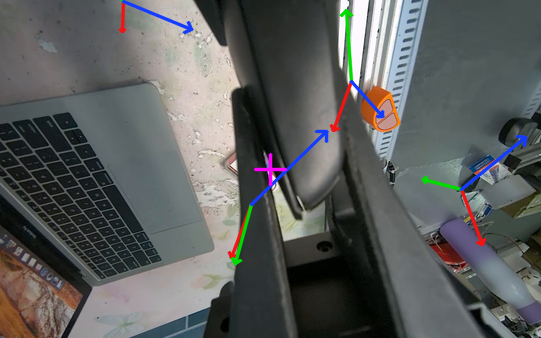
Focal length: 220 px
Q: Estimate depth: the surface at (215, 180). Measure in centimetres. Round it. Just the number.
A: 35
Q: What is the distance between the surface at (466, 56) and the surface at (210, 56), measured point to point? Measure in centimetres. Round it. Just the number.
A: 41
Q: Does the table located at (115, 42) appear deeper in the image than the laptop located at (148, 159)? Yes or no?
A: No
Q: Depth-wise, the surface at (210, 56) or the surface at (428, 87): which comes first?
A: surface at (210, 56)
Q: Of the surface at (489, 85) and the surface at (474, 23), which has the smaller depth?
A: surface at (474, 23)
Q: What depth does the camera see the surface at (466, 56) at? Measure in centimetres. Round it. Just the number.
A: 35
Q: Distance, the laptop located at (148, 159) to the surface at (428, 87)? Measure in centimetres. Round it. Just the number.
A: 45
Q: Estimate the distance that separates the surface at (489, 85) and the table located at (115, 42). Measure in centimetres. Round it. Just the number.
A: 60
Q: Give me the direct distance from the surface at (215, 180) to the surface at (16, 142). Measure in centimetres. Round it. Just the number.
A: 22
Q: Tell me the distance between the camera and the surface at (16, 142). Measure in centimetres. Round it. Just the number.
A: 24
